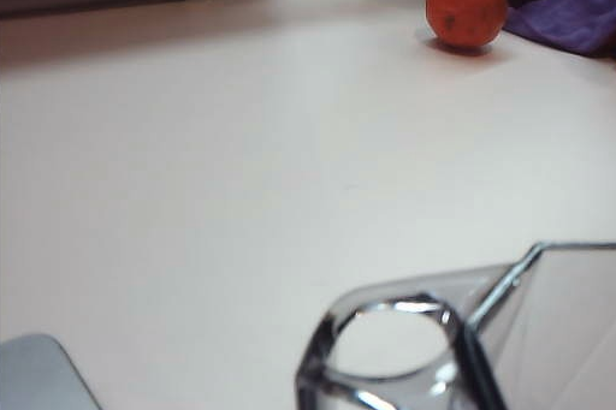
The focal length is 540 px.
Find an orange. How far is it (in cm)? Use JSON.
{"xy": [468, 4], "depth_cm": 49.7}
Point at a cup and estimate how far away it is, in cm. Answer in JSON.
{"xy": [596, 384], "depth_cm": 22.2}
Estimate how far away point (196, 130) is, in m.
0.340
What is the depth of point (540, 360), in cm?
22.8
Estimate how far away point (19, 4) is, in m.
0.445
